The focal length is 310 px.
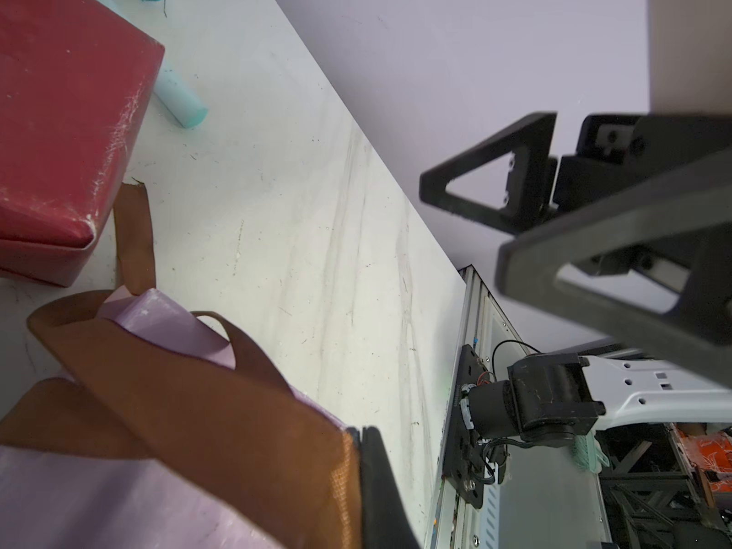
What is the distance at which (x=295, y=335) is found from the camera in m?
0.28

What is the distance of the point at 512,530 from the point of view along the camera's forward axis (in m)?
0.41

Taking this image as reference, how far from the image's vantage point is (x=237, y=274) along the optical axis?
258 millimetres

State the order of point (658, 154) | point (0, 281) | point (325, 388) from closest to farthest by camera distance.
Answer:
1. point (658, 154)
2. point (0, 281)
3. point (325, 388)

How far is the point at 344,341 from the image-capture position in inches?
12.53

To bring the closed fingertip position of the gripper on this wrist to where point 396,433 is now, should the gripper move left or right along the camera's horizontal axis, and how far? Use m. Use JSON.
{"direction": "right", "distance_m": 0.032}

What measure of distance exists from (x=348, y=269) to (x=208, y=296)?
0.17m

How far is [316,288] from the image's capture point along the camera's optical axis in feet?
1.04

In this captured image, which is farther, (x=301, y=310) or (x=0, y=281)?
(x=301, y=310)

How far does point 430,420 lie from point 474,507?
0.341 feet

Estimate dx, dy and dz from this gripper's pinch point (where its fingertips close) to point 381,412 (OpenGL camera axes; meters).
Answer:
(0.016, -0.083, -0.222)

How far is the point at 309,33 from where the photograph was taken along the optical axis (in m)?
0.55

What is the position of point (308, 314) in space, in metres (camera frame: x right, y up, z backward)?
(-0.056, -0.036, -0.296)

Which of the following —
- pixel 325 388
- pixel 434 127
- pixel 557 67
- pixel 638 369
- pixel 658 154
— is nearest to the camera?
pixel 658 154

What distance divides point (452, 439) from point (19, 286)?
402 mm

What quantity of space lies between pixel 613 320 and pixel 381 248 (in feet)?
1.15

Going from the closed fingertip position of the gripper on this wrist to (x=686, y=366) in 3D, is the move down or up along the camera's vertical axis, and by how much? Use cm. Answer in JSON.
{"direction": "up", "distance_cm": 2.4}

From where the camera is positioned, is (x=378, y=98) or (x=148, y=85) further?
(x=378, y=98)

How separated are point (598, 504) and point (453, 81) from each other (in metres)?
0.88

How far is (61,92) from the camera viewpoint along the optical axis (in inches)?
5.46

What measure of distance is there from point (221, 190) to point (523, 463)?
57.0 cm

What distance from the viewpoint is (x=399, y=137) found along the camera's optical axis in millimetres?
585

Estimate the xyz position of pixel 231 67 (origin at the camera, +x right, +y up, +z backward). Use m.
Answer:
(-0.153, 0.220, -0.347)

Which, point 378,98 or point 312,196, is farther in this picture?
point 378,98

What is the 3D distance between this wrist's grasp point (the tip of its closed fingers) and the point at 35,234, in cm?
15.2

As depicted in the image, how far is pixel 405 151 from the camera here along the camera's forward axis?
1.949 ft

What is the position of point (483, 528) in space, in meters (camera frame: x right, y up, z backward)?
(0.139, -0.279, -0.365)
